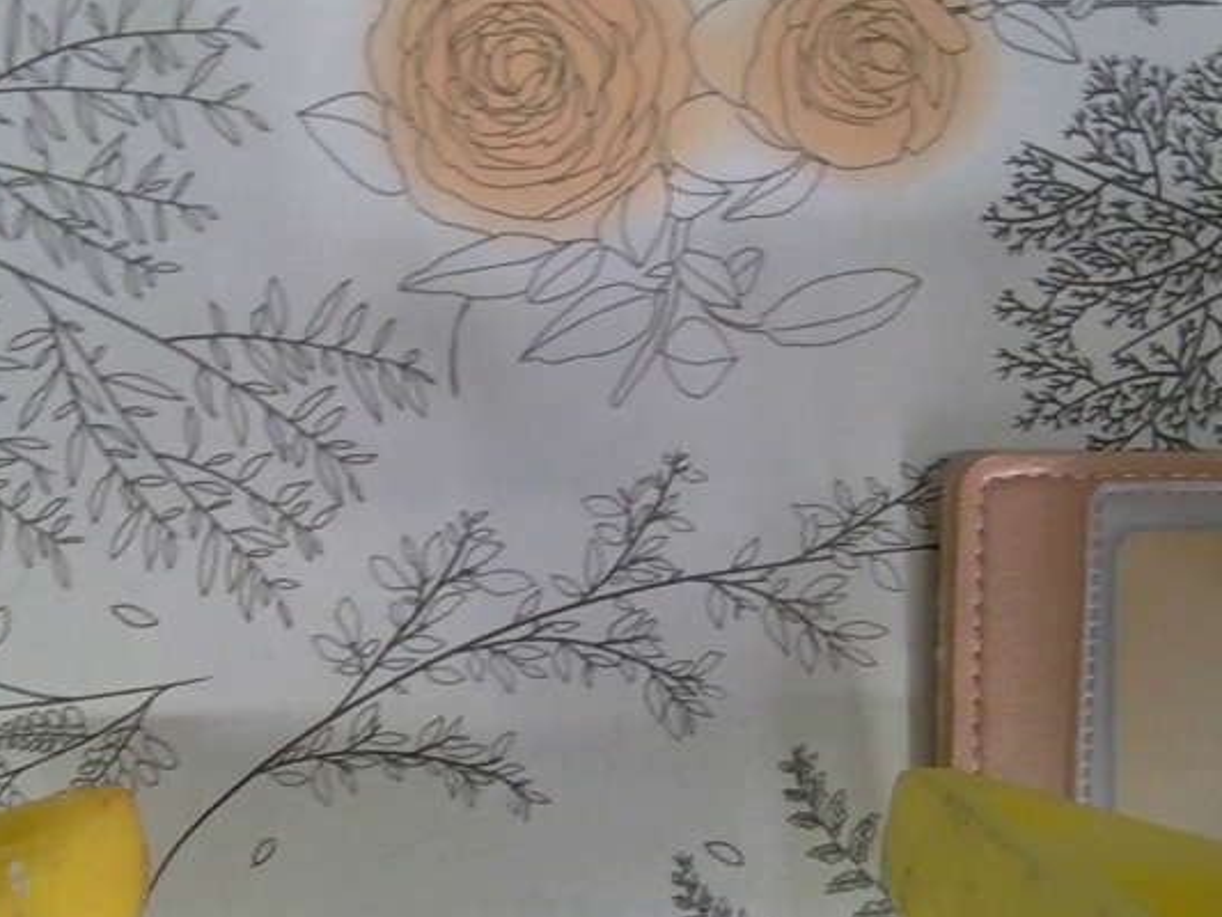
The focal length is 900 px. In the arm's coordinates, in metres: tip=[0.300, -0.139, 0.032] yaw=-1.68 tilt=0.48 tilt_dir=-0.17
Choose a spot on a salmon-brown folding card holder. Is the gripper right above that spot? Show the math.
Salmon-brown folding card holder: at (1081, 558)
Going straight down, the gripper lands at: (507, 773)
Error right in the image ≈ 0.074 m
Error up in the image ≈ 0.026 m
Image right, in the arm's axes = (cos(yaw), sin(yaw)) = (cos(-1.68), sin(-1.68)) = (-0.109, -0.994)
Image up, in the arm's axes = (-sin(yaw), cos(yaw)) = (0.994, -0.109)
Move = error right * image right + error up * image up = 0.074 * (-0.109, -0.994) + 0.026 * (0.994, -0.109) = (0.018, -0.076) m
Target = tip + move = (0.300, -0.139) + (0.018, -0.076) = (0.318, -0.215) m
Distance to move = sqrt(0.018^2 + (-0.076)^2) = 0.078 m
Lined up (within 0.02 m)? 0.078 >= 0.02, so no
